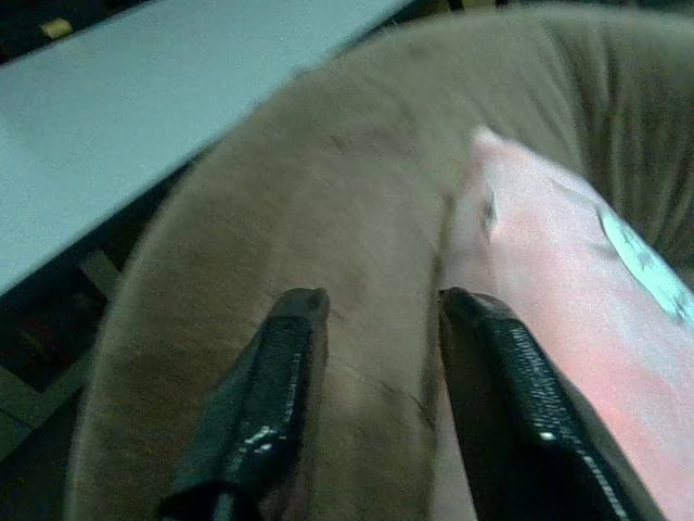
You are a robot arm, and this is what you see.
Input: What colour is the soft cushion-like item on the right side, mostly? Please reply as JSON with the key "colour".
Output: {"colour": "pink"}
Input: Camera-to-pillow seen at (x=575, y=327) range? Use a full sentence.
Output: The depth of the pillow seen at (x=575, y=327) is 0.177 m.
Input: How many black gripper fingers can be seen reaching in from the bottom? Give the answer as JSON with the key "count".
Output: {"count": 2}
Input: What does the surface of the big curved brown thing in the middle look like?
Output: It looks like soft, plush fabric with some creases and folds.
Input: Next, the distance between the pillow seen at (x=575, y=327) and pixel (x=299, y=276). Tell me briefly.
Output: Straight-line distance, the pillow seen at (x=575, y=327) to pixel (x=299, y=276): 0.150 m.
